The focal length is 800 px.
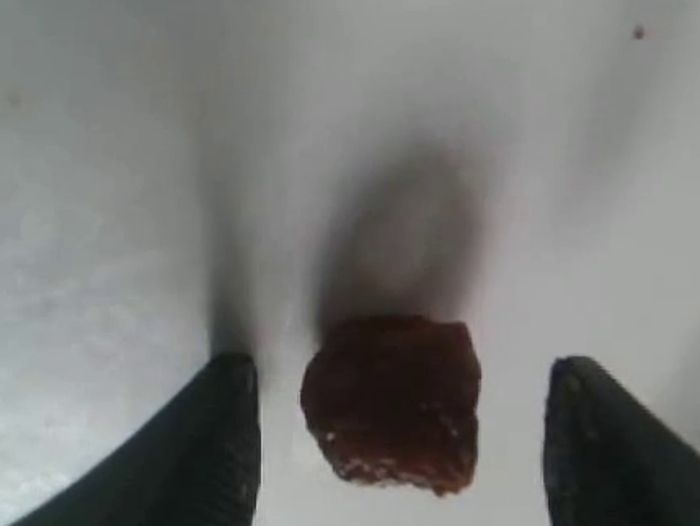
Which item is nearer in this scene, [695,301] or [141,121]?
[141,121]

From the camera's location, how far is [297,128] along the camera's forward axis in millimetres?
104

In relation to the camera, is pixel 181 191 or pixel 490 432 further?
pixel 490 432

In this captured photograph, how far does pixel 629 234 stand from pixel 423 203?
39mm

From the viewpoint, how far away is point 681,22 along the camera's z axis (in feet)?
0.358

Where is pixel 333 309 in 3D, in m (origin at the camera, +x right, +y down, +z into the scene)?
(-0.002, 0.007, 0.124)

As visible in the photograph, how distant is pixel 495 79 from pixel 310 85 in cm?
2.6

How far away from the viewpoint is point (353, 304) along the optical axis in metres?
0.124

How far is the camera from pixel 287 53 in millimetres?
98

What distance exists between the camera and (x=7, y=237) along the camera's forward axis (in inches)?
4.05

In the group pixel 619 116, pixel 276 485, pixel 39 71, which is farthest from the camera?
pixel 276 485

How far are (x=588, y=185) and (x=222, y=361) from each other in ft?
0.200

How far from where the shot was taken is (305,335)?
12.5 cm

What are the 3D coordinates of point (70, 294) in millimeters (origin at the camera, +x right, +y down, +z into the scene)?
(-37, 4, 110)

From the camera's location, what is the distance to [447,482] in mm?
115

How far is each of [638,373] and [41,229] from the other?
109mm

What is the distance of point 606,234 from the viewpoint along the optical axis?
0.427 feet

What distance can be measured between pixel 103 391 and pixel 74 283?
0.78 inches

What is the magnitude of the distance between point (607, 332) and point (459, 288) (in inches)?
1.35

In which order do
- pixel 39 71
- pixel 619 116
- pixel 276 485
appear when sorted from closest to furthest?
1. pixel 39 71
2. pixel 619 116
3. pixel 276 485

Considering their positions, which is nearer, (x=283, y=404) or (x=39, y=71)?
(x=39, y=71)

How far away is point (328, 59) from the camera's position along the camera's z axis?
0.326 feet

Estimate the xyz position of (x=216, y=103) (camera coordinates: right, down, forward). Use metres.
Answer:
(-0.016, -0.020, 0.099)
